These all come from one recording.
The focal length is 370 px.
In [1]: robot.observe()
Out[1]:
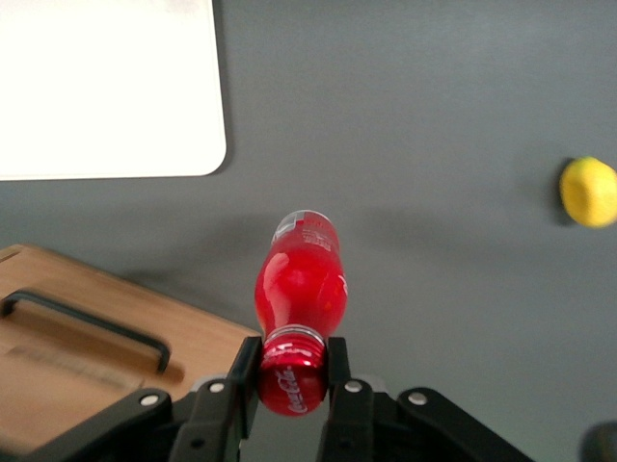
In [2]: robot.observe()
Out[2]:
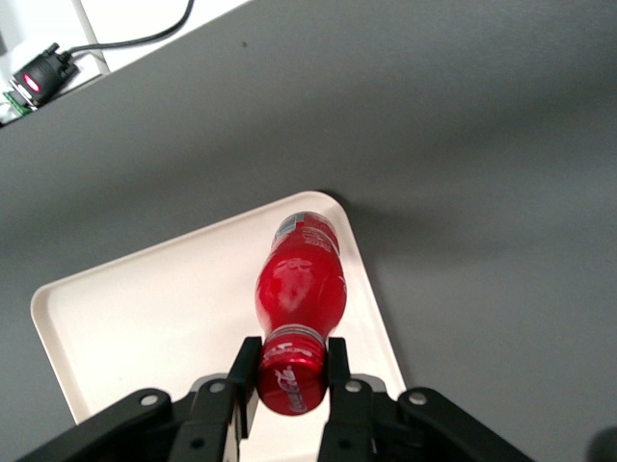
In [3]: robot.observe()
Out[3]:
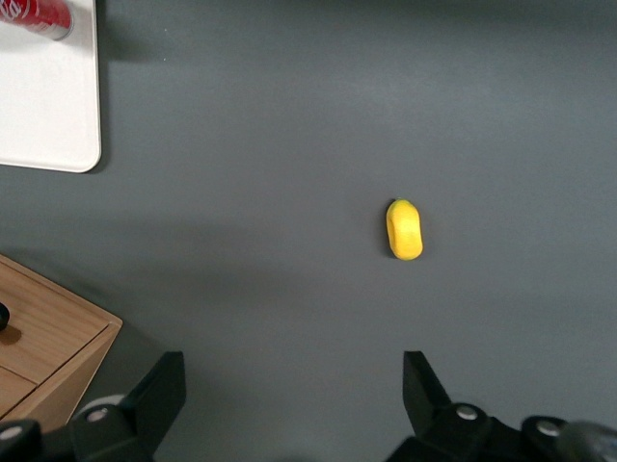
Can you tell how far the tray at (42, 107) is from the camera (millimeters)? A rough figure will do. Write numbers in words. four hundred ninety-six millimetres
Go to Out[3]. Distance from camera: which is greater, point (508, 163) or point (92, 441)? point (508, 163)
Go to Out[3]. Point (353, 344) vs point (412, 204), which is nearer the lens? point (412, 204)
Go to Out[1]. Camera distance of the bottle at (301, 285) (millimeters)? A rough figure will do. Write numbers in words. one hundred eighty-two millimetres
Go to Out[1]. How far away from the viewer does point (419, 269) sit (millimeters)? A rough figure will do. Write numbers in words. four hundred ninety-two millimetres
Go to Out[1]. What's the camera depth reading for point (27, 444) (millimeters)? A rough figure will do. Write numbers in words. two hundred seventy millimetres
